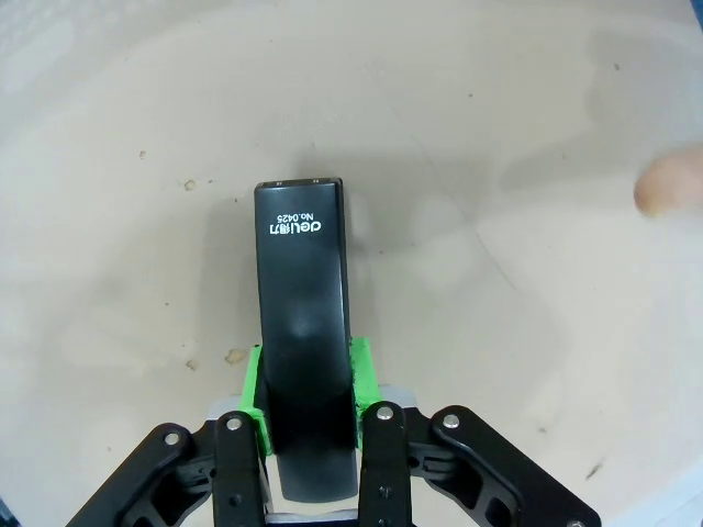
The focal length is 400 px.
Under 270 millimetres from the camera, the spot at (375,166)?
Yes.
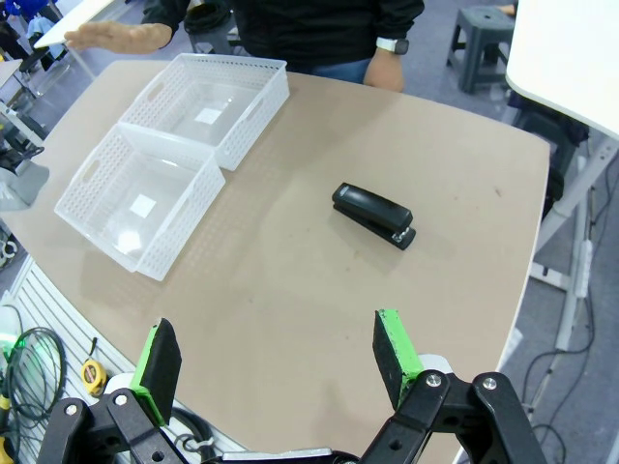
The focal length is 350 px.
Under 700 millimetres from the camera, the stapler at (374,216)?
Yes.
